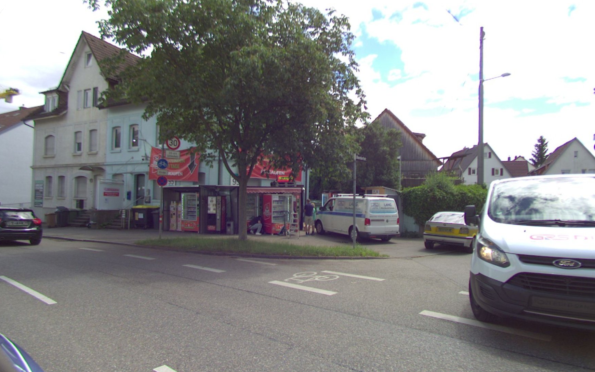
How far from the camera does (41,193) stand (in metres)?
26.0

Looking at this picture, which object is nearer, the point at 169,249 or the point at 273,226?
the point at 169,249

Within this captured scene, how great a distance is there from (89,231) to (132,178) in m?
3.97

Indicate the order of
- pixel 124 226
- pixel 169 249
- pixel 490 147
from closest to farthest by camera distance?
pixel 169 249 < pixel 124 226 < pixel 490 147

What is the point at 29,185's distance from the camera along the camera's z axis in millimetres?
32531

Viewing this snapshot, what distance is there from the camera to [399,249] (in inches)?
496

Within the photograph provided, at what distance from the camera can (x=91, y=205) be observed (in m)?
23.0

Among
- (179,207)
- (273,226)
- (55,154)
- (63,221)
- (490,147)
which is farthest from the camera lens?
(490,147)

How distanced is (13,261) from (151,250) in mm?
4253

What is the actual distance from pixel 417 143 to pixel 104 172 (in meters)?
22.7

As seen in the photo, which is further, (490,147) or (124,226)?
(490,147)

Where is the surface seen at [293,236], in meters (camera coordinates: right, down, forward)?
(-0.17, 2.40, 16.65)

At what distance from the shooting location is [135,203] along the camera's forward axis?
69.6 feet

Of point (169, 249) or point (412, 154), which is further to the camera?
point (412, 154)

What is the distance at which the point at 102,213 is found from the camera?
19683 mm

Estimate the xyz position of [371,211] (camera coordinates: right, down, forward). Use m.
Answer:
(3.03, 1.02, 13.94)

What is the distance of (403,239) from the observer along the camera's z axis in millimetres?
15914

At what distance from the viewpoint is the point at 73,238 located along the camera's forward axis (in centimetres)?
1599

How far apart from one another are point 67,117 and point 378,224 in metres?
23.8

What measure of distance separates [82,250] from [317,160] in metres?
8.60

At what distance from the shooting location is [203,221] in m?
17.1

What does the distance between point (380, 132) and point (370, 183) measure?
9.37 feet

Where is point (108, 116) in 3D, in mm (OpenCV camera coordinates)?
(-12541, -4482, 22610)
